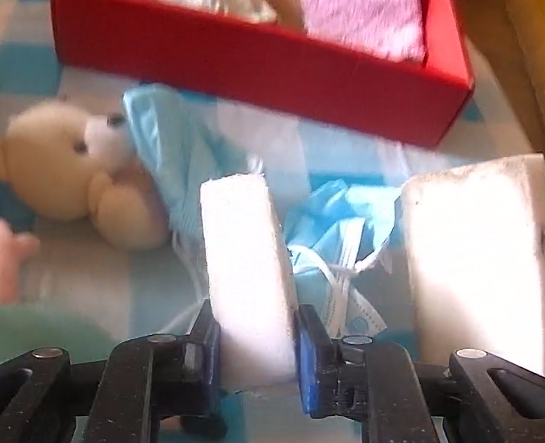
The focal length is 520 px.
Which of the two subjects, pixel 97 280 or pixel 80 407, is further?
pixel 97 280

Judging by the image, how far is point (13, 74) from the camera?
0.331 m

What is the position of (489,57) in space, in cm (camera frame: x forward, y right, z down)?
(97.9, 44.9, -33.4)

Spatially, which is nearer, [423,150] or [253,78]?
[253,78]

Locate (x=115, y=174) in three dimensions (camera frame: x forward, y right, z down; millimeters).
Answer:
(249, -77, -23)

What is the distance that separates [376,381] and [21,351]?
0.454 ft

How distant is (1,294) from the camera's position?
0.186 metres

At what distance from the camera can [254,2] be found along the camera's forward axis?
394 mm

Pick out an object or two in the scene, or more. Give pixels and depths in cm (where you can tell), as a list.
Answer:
- crumpled blue face mask (338, 242)
- red box (265, 66): 33.0 cm

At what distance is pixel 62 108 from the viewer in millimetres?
258

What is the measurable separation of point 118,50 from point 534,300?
0.293 m

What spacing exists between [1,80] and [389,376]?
0.342 m

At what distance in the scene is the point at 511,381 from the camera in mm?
87

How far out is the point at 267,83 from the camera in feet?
1.120

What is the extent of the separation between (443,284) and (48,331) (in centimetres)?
15.1

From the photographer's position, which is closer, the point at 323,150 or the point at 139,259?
the point at 139,259

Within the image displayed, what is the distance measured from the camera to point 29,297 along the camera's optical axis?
25.1cm

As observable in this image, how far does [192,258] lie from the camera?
0.266 meters
